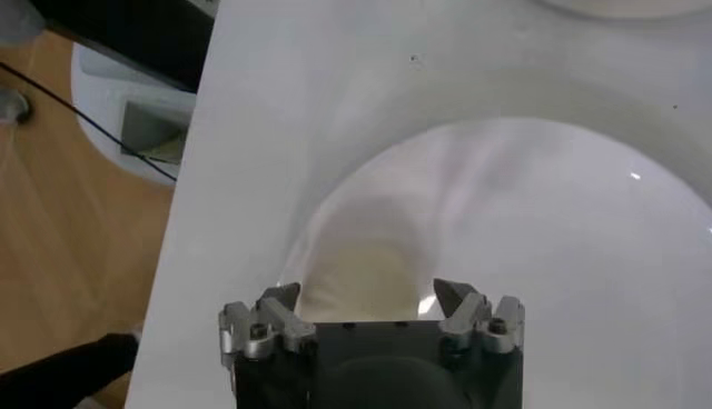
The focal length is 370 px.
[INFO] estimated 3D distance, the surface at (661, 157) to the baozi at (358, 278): 23.1 cm
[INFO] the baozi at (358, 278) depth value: 25.2 cm
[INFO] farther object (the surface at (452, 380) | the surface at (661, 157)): the surface at (661, 157)
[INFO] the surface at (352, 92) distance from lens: 27.9 cm
